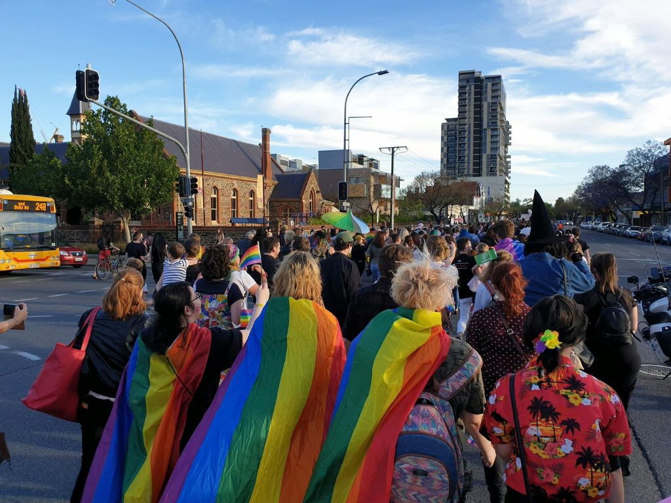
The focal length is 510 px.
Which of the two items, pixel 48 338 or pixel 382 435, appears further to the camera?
pixel 48 338

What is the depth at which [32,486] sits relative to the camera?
13.1ft

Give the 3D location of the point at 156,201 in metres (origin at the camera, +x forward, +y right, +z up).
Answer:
(34.09, -12.00, 3.36)

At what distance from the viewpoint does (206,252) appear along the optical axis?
15.9ft

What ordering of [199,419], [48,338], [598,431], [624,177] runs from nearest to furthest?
[598,431] → [199,419] → [48,338] → [624,177]

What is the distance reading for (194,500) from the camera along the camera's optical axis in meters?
2.56

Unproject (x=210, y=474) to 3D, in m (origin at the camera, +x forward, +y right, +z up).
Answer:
(2.62, -0.65, -1.15)

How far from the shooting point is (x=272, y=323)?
3107 mm

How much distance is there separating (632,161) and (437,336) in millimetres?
69686

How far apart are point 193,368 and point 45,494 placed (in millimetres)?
1961

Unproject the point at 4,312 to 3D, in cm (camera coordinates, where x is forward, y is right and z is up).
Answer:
(343, -223, -41)

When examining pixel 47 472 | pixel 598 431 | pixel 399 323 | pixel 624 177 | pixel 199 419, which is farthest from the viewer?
pixel 624 177

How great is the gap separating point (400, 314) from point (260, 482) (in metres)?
1.17

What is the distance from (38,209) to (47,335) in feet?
41.8

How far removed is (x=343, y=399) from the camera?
268 centimetres

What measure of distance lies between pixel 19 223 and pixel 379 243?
15.1 meters

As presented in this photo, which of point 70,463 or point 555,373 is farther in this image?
point 70,463

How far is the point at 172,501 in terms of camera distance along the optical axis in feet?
8.53

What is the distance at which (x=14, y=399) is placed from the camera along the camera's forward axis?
233 inches

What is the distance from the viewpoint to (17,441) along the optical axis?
15.6 feet

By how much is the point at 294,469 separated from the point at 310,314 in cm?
88

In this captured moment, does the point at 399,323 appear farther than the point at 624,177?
No

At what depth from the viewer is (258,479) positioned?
8.87 ft
